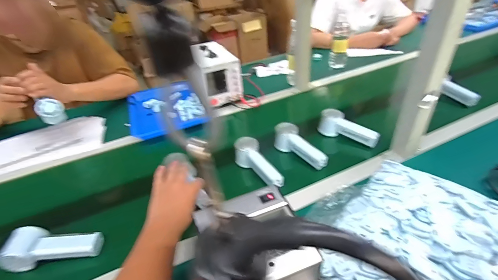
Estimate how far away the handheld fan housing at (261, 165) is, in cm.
59.0
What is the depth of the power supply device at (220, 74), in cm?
93.8
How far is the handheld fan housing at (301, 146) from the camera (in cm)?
63.1
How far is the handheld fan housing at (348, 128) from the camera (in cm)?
68.9
